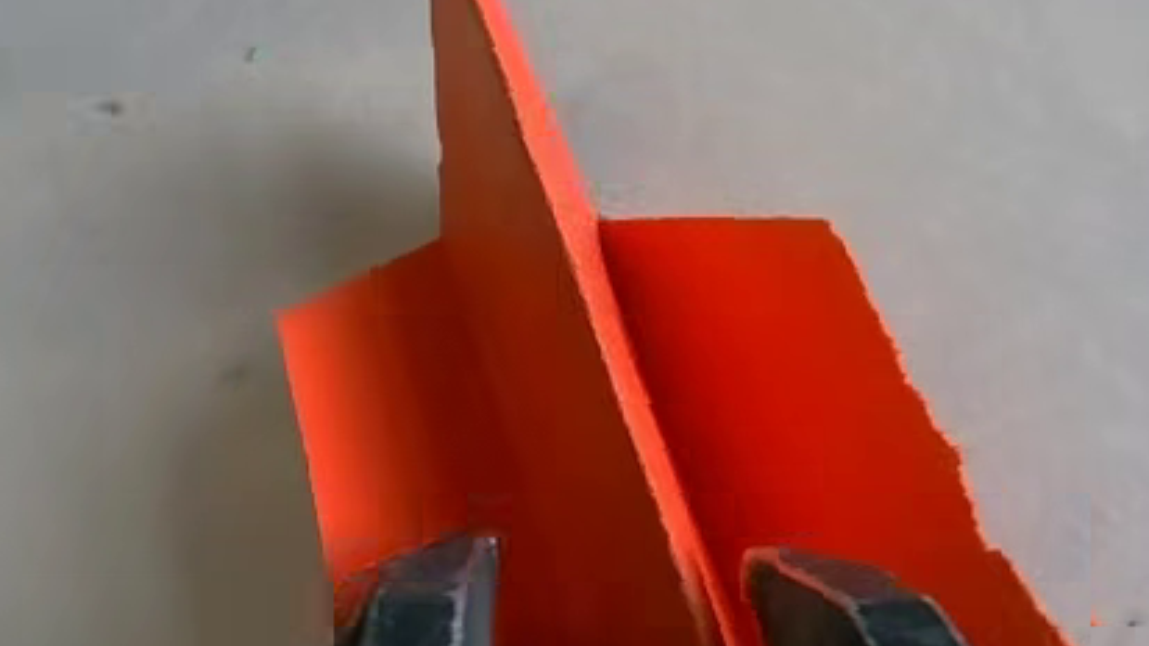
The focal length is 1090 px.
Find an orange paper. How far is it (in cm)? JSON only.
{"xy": [652, 455], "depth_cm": 10.3}
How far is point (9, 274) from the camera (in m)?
0.168
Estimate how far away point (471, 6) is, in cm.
12.8
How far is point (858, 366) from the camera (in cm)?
14.2
